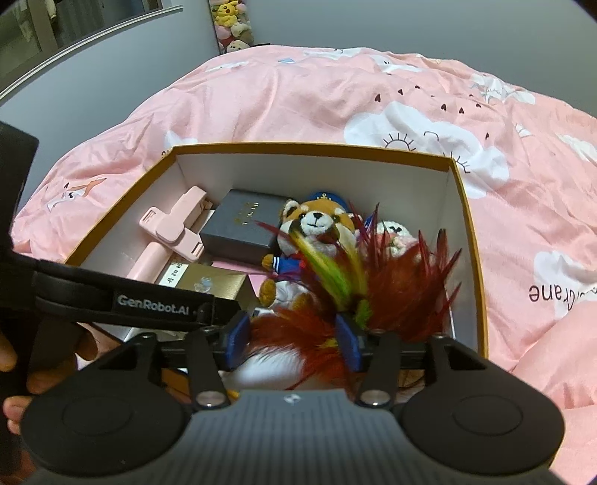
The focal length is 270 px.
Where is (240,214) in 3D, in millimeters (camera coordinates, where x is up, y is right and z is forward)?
(37, -53, 274)

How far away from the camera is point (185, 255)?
0.869ft

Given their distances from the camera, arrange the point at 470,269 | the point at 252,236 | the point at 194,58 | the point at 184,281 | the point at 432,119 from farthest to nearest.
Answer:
the point at 194,58 → the point at 432,119 → the point at 252,236 → the point at 184,281 → the point at 470,269

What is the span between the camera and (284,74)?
0.432 metres

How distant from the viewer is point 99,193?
1.227 ft

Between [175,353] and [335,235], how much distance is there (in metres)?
0.168

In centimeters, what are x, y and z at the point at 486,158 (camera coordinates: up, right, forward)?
(12.6, 26.1, 29.7)

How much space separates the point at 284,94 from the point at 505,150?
35.4 centimetres

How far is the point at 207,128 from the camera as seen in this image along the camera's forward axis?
0.399m

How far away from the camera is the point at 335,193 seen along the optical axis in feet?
0.878

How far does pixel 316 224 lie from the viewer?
0.228m

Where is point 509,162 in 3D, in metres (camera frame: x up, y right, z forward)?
(0.122, 0.295, 0.283)

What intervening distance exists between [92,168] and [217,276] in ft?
1.324

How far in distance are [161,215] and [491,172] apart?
401mm

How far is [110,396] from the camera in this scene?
0.049m

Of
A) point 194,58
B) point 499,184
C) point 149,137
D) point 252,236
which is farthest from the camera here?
point 194,58

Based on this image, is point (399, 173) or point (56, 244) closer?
point (399, 173)

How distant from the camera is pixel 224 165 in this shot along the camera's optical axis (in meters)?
0.285

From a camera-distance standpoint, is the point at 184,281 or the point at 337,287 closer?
the point at 337,287

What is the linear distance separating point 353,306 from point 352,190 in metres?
0.138

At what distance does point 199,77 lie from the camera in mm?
683

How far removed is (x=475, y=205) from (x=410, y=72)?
387mm

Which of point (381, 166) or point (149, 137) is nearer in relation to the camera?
point (381, 166)
